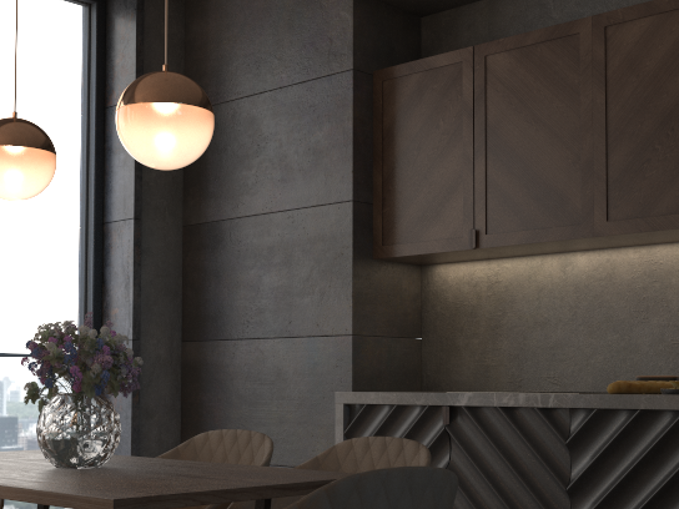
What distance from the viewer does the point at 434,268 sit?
17.1 feet

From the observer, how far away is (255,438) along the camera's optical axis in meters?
3.57

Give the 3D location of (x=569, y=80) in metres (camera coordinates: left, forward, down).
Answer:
(-0.91, 4.39, -0.68)

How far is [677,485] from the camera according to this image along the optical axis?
369cm

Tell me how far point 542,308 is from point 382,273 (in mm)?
751

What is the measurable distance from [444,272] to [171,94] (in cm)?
272

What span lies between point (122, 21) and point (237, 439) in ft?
9.31

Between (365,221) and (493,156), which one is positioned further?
(365,221)

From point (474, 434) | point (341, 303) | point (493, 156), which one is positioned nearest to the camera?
point (474, 434)

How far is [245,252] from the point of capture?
5402mm

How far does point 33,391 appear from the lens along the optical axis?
278 cm

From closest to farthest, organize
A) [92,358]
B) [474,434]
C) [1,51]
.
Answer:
[92,358] < [474,434] < [1,51]

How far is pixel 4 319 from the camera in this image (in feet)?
17.2

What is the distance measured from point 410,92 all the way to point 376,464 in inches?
88.5

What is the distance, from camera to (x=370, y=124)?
507 cm

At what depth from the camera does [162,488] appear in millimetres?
2286

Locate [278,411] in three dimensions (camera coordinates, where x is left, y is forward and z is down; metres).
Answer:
(0.28, 5.15, 0.74)

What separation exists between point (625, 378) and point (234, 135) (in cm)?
228

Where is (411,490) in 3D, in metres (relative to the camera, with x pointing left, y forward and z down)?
(-0.13, 2.03, 0.44)

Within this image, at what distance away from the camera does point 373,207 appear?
5.04m

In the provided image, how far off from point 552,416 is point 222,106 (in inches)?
97.5

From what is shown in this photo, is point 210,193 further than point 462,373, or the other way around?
point 210,193

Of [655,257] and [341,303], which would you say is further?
[341,303]
